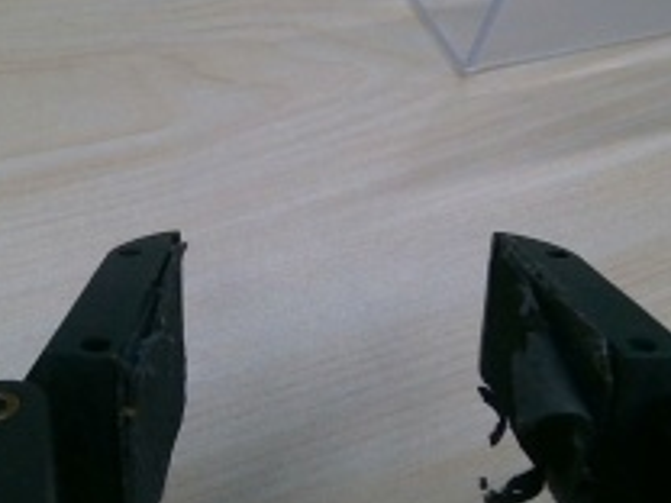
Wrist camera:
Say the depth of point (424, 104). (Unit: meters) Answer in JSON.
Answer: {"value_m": 0.185}
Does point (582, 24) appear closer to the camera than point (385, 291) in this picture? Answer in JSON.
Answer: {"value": false}
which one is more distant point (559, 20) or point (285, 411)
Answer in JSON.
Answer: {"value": "point (559, 20)"}
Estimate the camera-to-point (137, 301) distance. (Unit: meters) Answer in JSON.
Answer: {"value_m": 0.081}
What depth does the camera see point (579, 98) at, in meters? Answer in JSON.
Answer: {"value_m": 0.196}
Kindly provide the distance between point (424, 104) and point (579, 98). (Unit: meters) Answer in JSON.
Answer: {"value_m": 0.045}
